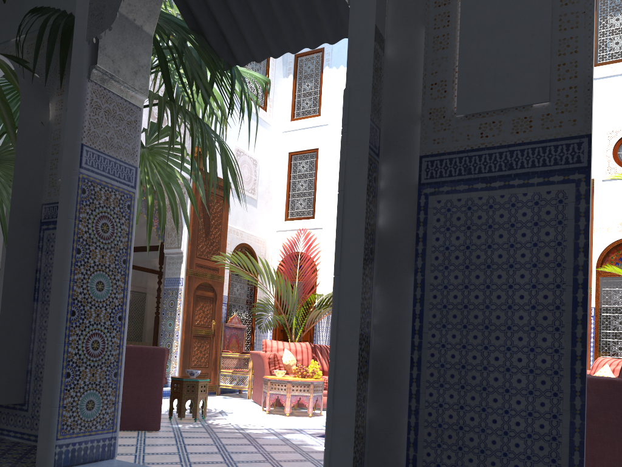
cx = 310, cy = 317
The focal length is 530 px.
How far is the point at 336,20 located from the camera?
8.51 feet

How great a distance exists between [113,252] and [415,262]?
122 centimetres

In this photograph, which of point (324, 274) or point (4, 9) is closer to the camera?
point (4, 9)

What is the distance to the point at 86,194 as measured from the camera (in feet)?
6.58

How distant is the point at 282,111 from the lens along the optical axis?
24.7 ft

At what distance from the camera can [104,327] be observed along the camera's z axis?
2.09m

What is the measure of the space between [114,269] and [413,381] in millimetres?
1275

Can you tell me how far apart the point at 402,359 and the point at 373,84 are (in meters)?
0.86

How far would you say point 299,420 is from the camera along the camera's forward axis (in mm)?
4444

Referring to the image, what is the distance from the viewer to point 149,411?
3.35 m

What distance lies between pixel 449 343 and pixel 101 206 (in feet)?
4.65

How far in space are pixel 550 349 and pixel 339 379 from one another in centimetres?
57

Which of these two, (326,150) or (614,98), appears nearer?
(614,98)

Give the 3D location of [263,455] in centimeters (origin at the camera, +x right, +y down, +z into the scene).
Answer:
(-26, 74, 287)

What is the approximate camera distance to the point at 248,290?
23.4 feet

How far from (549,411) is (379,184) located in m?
0.85

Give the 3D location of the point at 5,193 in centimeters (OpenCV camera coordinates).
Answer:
(-221, -90, 385)

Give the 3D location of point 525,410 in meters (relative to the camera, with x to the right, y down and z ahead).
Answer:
(0.58, 0.25, 1.44)

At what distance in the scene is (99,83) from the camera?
6.70ft

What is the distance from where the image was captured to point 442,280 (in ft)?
5.18

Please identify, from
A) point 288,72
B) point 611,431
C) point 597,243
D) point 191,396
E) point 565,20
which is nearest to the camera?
point 565,20

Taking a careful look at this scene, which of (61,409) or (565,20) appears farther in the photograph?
(61,409)

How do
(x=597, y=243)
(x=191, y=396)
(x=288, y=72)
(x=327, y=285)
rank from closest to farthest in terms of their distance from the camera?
(x=191, y=396) < (x=597, y=243) < (x=327, y=285) < (x=288, y=72)
